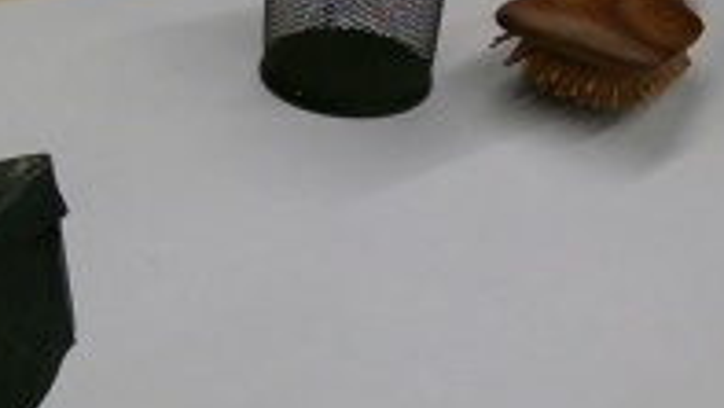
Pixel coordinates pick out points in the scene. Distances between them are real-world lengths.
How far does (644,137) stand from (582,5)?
2.70 inches

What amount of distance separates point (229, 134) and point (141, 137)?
0.035 meters

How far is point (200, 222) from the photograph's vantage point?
0.939 ft

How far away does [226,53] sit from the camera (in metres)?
0.396

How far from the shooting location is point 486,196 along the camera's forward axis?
0.316 meters

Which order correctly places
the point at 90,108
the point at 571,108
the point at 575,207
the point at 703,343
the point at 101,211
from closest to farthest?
the point at 703,343 → the point at 101,211 → the point at 575,207 → the point at 90,108 → the point at 571,108

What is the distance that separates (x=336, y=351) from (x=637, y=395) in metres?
0.092

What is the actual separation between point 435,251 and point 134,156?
0.125 meters

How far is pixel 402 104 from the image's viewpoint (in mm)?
364

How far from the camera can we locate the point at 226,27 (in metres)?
0.423

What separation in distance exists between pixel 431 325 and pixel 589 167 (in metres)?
0.130

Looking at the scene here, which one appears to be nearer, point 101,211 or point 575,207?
point 101,211

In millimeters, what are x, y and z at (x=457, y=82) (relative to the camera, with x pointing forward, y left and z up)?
(396, -48, 61)

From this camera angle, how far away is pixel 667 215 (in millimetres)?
317

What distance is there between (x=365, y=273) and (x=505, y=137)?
118mm

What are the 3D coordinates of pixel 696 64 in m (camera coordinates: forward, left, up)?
(0.444, -0.191, 0.080)

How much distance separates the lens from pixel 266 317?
250mm

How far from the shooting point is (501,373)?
9.44 inches

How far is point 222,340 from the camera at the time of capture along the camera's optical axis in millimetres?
241

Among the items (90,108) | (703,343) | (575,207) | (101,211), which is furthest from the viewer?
(90,108)

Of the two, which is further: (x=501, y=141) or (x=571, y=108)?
(x=571, y=108)

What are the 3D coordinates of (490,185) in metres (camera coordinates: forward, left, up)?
(0.323, -0.053, 0.008)

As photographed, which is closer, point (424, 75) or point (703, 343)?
point (703, 343)
